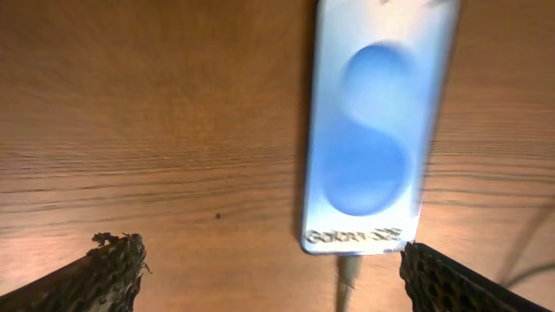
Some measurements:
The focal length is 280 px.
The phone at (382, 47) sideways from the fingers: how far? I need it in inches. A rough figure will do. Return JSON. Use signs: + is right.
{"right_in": 2}

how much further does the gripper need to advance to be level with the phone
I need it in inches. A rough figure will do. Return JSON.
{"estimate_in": 3}

